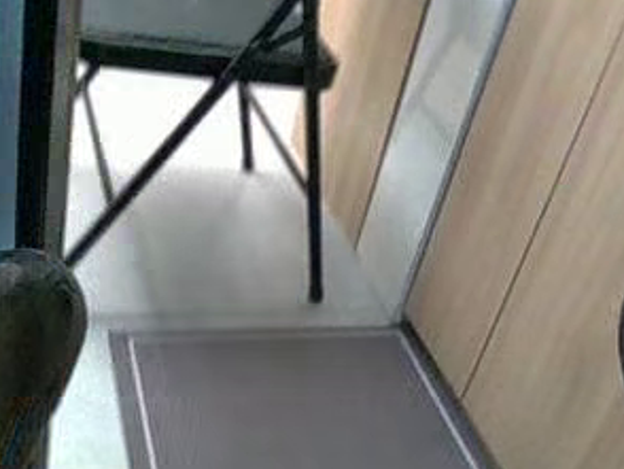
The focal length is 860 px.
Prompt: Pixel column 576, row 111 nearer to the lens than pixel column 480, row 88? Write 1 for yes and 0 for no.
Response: 1

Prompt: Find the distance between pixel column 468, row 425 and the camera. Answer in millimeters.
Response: 1278 mm

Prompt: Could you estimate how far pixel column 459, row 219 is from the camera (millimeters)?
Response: 1295 mm

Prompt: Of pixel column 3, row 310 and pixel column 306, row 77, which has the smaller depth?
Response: pixel column 3, row 310

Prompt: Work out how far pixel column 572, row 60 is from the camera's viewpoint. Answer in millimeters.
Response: 1063 mm

